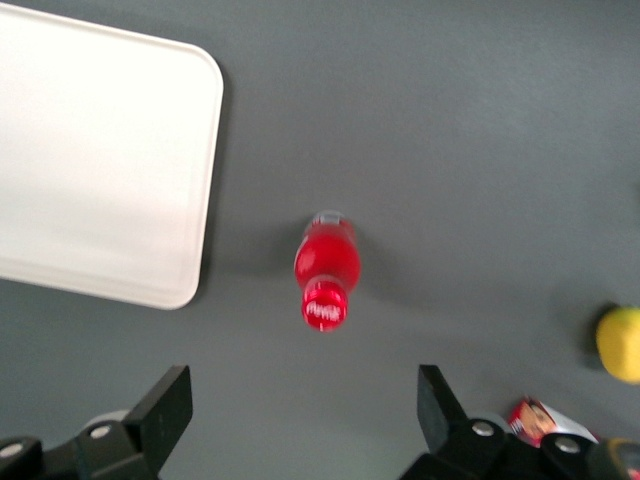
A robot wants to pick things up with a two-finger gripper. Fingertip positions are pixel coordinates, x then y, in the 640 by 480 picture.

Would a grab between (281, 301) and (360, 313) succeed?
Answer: Yes

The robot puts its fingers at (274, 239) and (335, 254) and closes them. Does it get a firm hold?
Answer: No

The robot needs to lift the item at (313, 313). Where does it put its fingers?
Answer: [[287, 292], [361, 291]]

